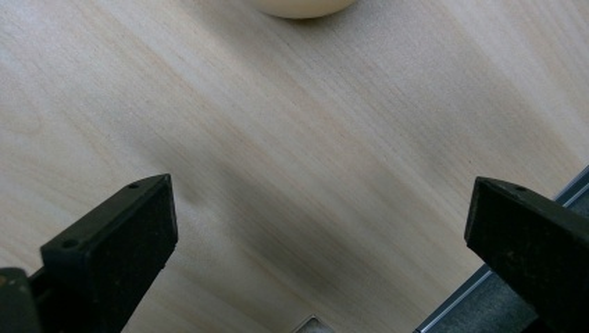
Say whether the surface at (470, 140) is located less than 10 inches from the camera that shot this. Yes
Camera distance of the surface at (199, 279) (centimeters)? 12.5 centimeters
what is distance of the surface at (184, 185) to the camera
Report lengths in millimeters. 114 millimeters
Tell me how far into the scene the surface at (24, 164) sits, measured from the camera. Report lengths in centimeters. 10.9 centimeters
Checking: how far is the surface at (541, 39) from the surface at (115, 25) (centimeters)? 15.2 centimeters
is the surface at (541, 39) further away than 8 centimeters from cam Yes
